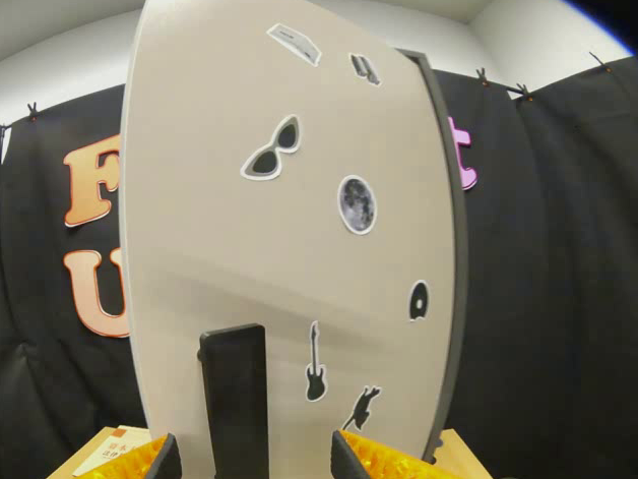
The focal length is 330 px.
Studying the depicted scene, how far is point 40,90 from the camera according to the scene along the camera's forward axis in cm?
86.8

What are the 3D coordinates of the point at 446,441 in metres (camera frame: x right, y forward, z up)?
(0.407, 0.735, -0.619)

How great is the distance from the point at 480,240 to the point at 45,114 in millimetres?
1510

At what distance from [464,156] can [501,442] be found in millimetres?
1062

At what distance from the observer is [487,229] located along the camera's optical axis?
88.5 centimetres

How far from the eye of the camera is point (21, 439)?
1.790ft

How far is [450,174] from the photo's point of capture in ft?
1.217

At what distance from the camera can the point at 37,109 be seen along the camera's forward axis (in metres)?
0.849

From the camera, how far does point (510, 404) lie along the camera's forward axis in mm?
833

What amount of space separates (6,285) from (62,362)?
1.205 ft

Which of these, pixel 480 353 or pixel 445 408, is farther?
pixel 480 353

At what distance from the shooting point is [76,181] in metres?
0.803

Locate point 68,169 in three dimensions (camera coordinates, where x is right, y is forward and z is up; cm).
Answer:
(-74.7, 80.7, 30.0)

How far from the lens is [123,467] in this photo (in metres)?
0.080

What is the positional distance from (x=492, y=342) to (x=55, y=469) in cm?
152.3

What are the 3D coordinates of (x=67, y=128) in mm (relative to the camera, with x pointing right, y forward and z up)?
(-787, 826, 485)

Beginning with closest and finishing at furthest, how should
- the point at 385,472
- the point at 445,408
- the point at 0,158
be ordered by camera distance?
the point at 385,472, the point at 445,408, the point at 0,158

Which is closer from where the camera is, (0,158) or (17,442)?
(17,442)

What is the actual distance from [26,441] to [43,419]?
4.98 inches

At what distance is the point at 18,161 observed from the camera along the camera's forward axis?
31.14 inches

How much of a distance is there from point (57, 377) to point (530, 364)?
1535 mm

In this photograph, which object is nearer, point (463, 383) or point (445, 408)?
point (445, 408)

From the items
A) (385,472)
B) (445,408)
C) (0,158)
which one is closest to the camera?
(385,472)
